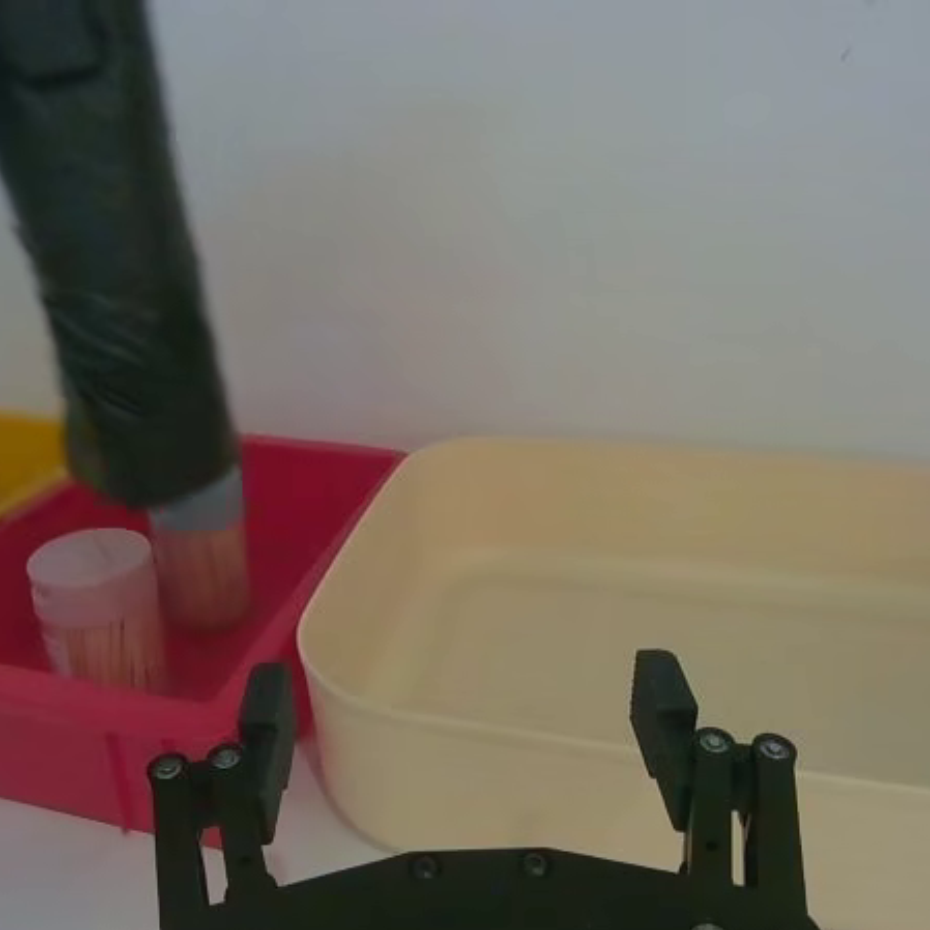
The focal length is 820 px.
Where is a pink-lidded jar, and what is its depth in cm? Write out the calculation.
Location: (90, 578)
Edges: (40, 621), (157, 604)
Size in pixels = √((157 − 40)² + (621 − 604)²) = 118 px
Physical size ≈ 4.3 cm
Depth = focal length × physical size / size in pixels = 820 × 4.3 / 118 = 29.9 cm
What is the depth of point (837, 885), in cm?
23.3
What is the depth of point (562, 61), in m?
0.374
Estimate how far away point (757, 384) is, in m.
0.414
